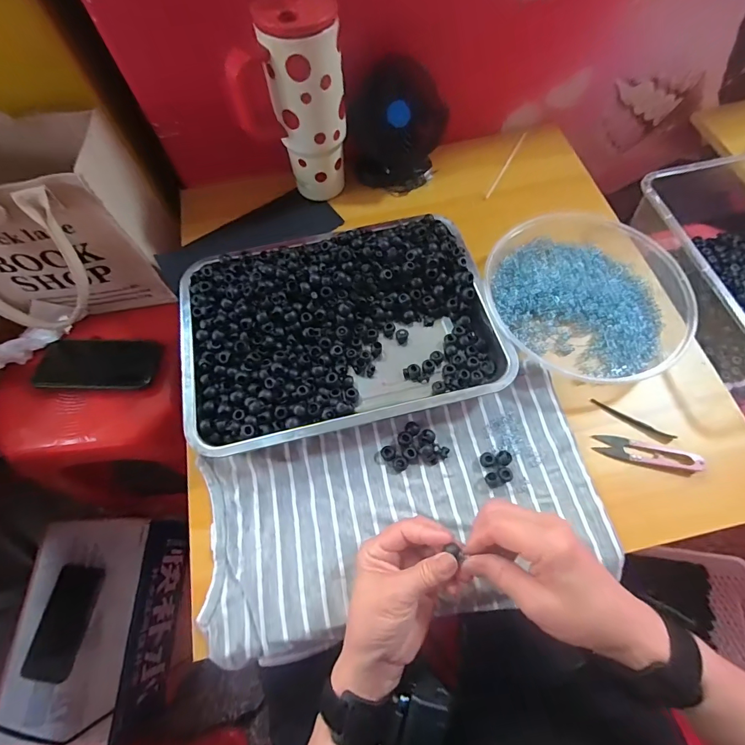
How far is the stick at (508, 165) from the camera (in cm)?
59.7
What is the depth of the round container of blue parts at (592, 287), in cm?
47.4
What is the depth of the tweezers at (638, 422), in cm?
42.9
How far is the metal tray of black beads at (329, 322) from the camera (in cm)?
45.5
